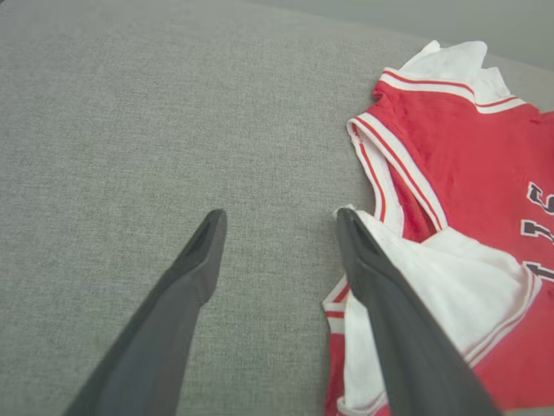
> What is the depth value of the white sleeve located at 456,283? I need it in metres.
Its depth is about 0.163 metres.
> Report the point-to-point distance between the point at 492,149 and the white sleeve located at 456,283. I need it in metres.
That's roughly 0.155 metres.
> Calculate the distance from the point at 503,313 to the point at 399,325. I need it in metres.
Around 0.147 metres, point to point.
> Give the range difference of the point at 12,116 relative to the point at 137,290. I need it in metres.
0.034 metres, approximately.
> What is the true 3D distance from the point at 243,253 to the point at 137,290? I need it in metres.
They're about 0.063 metres apart.
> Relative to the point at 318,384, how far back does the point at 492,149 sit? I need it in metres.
0.090 metres more distance.
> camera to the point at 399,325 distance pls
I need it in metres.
Close to 0.065 metres.
